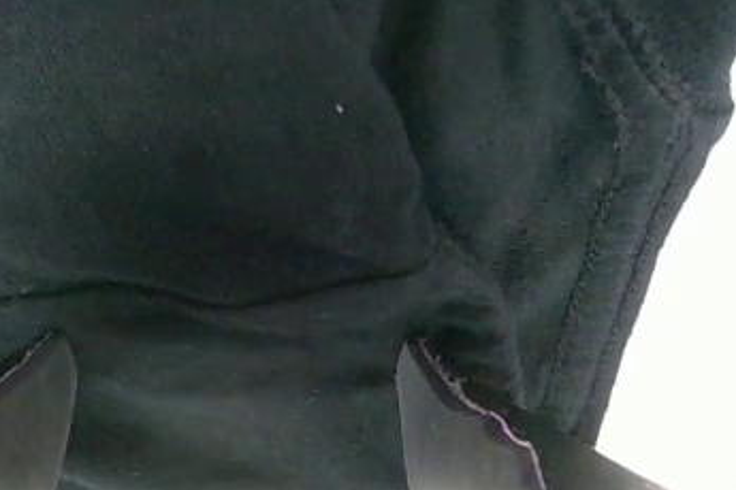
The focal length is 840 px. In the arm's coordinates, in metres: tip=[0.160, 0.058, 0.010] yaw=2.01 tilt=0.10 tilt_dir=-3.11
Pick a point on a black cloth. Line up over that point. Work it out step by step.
Black cloth: pixel (231, 62)
Where the gripper would land: (236, 359)
Gap right in the image ≈ 0.001 m
Gap up in the image ≈ 0.059 m
Image right, in the arm's axes = (cos(yaw), sin(yaw)) = (cos(2.01), sin(2.01)) = (-0.425, 0.905)
Image up, in the arm's axes = (-sin(yaw), cos(yaw)) = (-0.905, -0.425)
Move = gap right · image right + gap up · image up = 0.001 · (-0.425, 0.905) + 0.059 · (-0.905, -0.425) = (-0.054, -0.024) m
Target = tip + move = (0.160, 0.058) + (-0.054, -0.024) = (0.106, 0.034) m
Length of the move = √((-0.054)² + (-0.024)²) = 0.059 m
Lined up already (within 0.02 m)? 0.059 ≥ 0.02, so no
